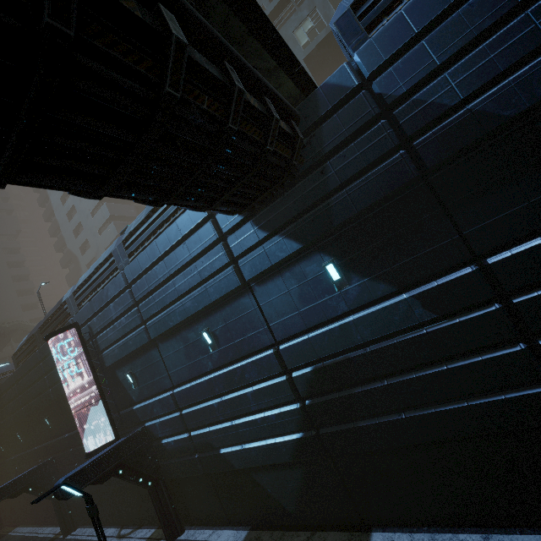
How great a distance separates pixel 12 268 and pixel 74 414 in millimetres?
51438

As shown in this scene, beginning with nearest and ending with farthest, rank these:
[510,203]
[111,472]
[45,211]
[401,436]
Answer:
[510,203], [401,436], [111,472], [45,211]

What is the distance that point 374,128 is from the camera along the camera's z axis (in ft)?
22.3

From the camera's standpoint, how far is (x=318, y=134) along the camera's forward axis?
24.6 ft

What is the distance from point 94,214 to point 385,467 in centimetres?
4505

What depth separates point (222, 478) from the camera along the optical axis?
11.0m

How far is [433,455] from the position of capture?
7062 millimetres

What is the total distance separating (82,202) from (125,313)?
35897 mm

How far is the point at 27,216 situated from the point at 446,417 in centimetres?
10468

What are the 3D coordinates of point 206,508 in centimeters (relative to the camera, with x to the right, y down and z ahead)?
(-277, 1032, 1173)

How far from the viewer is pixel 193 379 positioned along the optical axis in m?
11.6

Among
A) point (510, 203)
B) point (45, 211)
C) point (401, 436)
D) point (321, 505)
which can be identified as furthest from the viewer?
point (45, 211)

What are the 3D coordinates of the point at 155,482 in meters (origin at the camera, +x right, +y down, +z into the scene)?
(-5.26, 9.73, 12.43)

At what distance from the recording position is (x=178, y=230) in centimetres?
1055

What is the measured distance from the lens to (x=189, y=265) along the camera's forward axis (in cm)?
1074

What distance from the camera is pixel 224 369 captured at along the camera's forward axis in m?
10.2

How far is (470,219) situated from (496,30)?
3.89 m

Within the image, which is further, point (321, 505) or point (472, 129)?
point (321, 505)

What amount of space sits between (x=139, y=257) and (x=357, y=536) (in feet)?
41.0

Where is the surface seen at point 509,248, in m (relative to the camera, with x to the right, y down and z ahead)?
(5.33, -0.50, 6.04)

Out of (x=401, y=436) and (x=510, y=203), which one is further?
(x=401, y=436)

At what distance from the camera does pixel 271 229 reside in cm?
851

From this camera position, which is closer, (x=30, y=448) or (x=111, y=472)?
(x=111, y=472)
